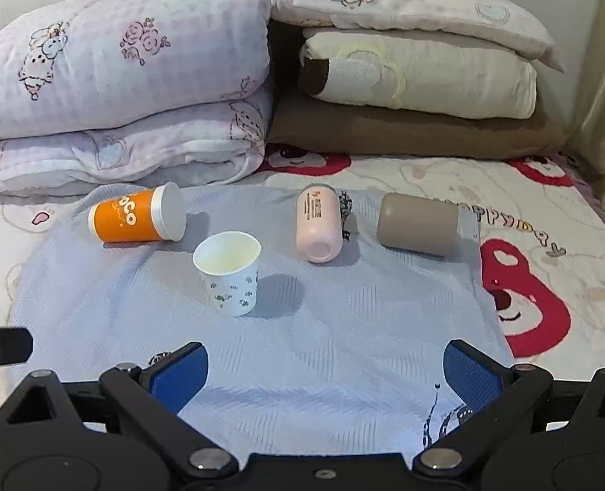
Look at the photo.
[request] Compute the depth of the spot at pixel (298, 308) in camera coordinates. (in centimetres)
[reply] The depth is 45.8 cm.
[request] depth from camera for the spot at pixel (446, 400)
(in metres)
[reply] Maybe 0.361 m.
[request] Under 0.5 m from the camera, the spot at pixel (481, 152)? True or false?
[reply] false
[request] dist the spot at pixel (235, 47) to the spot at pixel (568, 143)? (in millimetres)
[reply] Around 1152 mm.
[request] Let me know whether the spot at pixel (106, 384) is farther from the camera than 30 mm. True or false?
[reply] true
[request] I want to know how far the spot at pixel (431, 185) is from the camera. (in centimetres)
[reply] The camera is 69.8 cm from the spot at pixel (431, 185).
